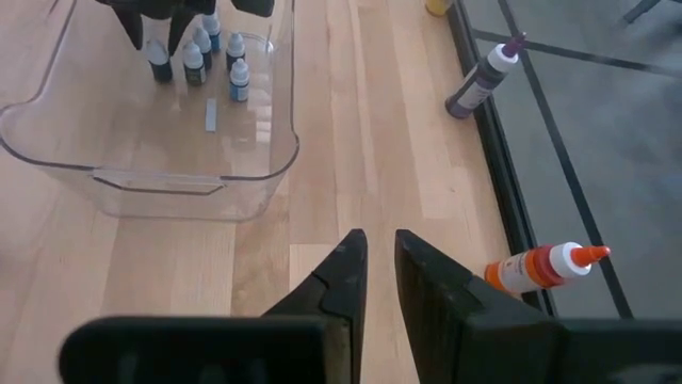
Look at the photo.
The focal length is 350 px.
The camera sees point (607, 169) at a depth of 70.5 in.
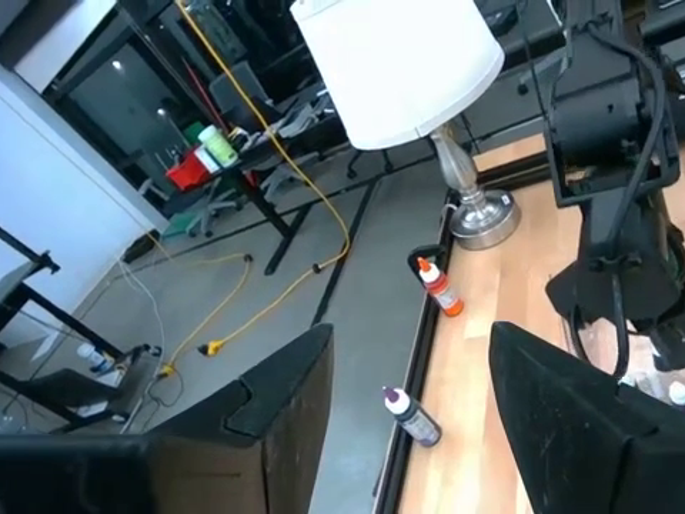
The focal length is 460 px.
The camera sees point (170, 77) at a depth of 183.4 in.
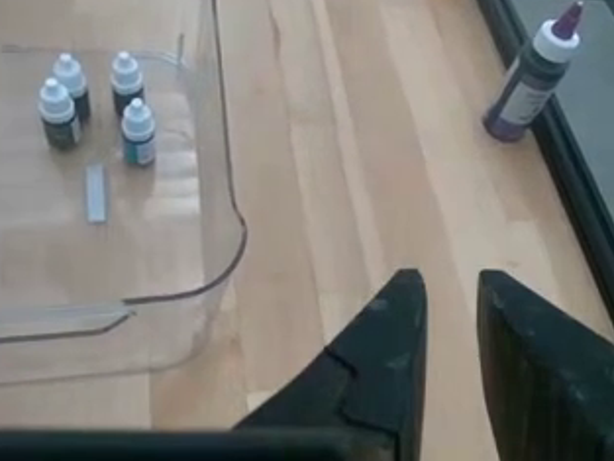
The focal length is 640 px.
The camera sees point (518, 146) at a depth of 18.6 in.
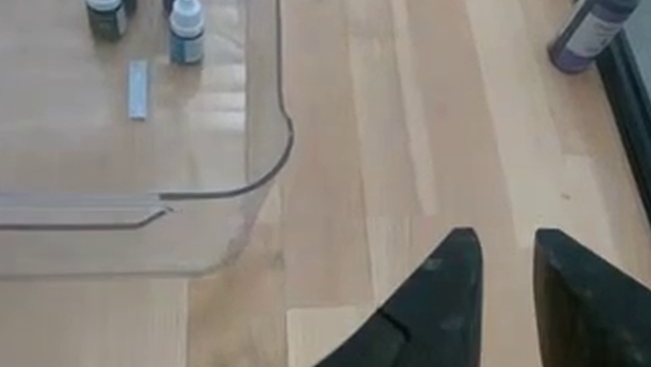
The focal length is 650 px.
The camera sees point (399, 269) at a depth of 14.4 in.
